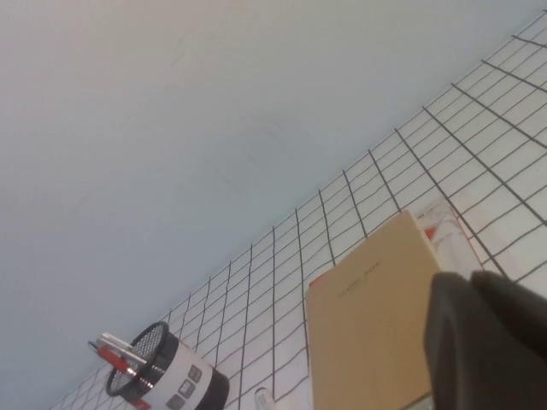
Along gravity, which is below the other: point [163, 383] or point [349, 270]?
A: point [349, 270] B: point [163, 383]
A

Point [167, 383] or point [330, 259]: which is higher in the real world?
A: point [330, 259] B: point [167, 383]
B

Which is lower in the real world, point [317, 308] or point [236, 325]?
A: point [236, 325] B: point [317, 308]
A

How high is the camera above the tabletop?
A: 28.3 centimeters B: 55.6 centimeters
A

